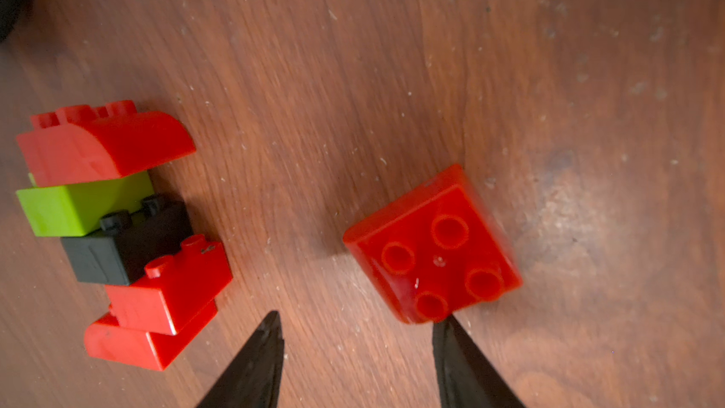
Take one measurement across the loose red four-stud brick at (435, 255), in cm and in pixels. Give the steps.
True size ≈ 3.7 cm
Opposite edges: (377, 289), (487, 225)
Apparent size = √((487 − 377)² + (289 − 225)²) = 127 px
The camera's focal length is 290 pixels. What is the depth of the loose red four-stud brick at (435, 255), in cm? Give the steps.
Distance from the camera = focal length × true size ÷ apparent size = 290 × 3.7 ÷ 127 = 8.4 cm
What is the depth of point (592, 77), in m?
0.079
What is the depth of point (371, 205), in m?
0.106
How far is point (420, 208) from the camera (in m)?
0.078
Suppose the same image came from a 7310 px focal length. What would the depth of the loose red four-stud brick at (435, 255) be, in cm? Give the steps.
Distance from the camera = focal length × true size ÷ apparent size = 7310 × 3.7 ÷ 127 = 213.0 cm
